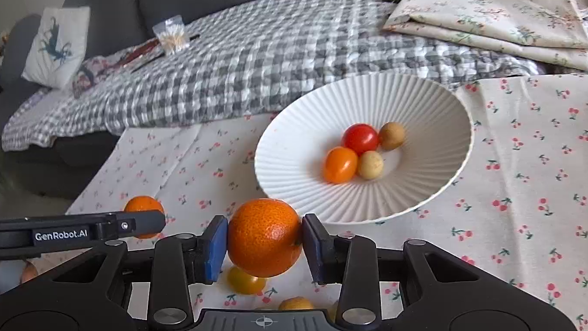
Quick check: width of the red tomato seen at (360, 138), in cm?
3.6
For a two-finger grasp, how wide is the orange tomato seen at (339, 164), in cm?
3.3
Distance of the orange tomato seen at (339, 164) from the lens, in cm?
29.2
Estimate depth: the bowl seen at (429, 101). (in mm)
308
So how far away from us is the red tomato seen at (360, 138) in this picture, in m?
0.308
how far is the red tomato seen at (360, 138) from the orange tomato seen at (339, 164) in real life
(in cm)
3.8
